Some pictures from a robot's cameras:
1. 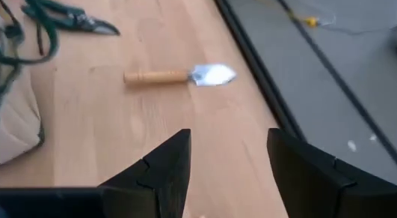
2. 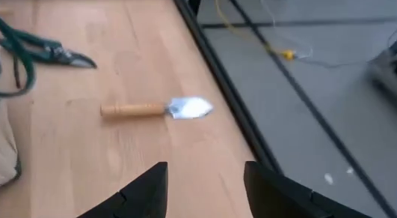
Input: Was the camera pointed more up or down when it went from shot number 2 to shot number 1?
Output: Down
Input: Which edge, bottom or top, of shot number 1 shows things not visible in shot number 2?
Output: Bottom
